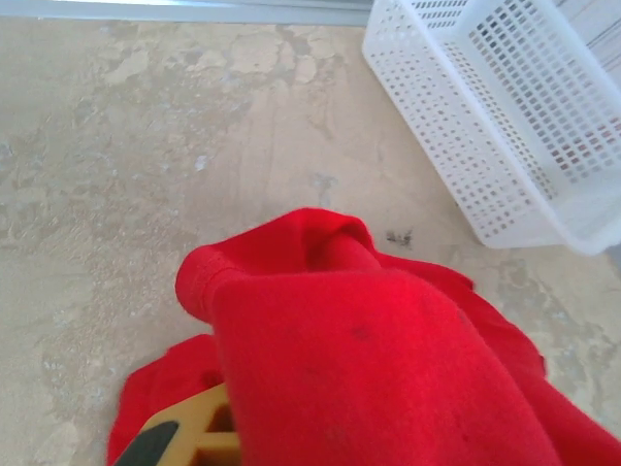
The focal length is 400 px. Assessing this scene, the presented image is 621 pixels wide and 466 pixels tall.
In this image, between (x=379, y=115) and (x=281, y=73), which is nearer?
(x=281, y=73)

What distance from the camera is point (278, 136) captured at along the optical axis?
378mm

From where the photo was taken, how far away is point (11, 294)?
24.7cm

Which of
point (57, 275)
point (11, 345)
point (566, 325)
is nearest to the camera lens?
point (11, 345)

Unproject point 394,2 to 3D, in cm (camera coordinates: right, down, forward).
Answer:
(8.0, -21.8, 37.5)

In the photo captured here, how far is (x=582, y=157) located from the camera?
0.506m

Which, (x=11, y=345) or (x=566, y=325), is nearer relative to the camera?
(x=11, y=345)

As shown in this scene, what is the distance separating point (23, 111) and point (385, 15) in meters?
0.333

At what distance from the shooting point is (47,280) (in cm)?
25.7

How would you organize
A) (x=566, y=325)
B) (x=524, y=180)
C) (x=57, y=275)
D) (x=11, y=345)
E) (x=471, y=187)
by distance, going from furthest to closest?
(x=566, y=325) → (x=471, y=187) → (x=524, y=180) → (x=57, y=275) → (x=11, y=345)

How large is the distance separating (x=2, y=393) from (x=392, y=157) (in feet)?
1.232

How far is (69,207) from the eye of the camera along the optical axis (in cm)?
27.9

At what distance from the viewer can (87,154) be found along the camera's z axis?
0.298 m

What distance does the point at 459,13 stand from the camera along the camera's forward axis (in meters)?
0.533

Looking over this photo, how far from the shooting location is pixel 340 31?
0.475m

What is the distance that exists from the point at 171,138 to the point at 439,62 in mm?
241

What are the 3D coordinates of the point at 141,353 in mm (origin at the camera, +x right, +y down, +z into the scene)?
(-112, 80, 265)

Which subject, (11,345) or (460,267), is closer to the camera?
(11,345)

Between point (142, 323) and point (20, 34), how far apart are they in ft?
0.830

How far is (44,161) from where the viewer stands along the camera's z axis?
11.17 inches

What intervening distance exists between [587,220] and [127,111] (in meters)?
0.446

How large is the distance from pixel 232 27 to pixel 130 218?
0.237m

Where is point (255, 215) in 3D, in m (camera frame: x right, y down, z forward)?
(-0.046, -0.014, 0.337)
